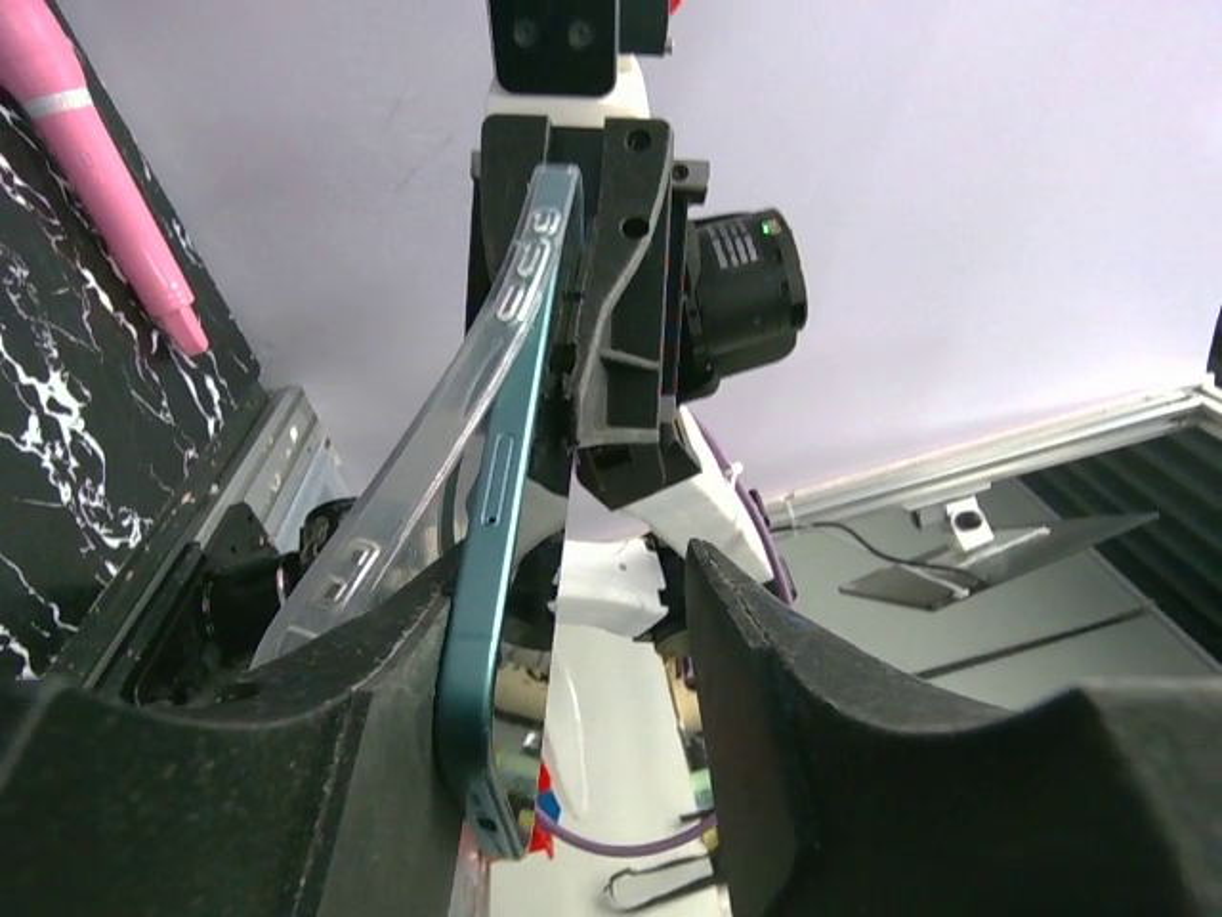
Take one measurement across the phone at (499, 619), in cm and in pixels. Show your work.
True size ~ 8.7 cm
Endpoints: (476, 839), (531, 331)
Size in the image = sqrt((531 - 476)**2 + (839 - 331)**2) = 511 px
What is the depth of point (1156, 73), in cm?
61.0
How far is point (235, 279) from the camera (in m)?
0.648
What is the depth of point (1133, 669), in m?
2.793
